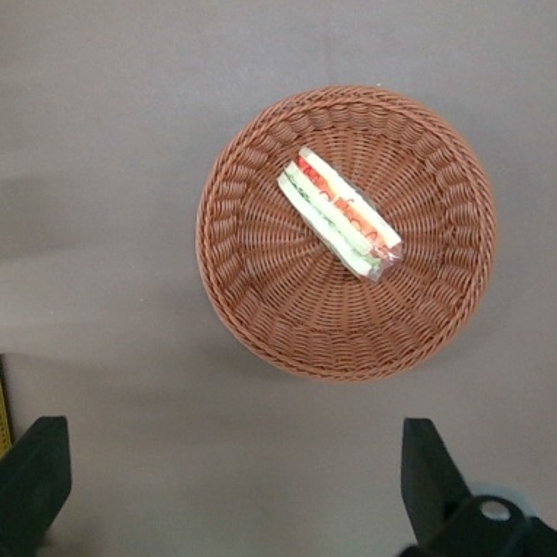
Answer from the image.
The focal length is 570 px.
is the robot's hand on the left or right of the round reddish-brown basket at (236, 282) in this shot? Answer: Right
Which sideways move, left or right, gets the gripper away from the sandwich? Answer: Left
The gripper should steer clear of the sandwich. Does that mean moving down or up in the image? Answer: Down
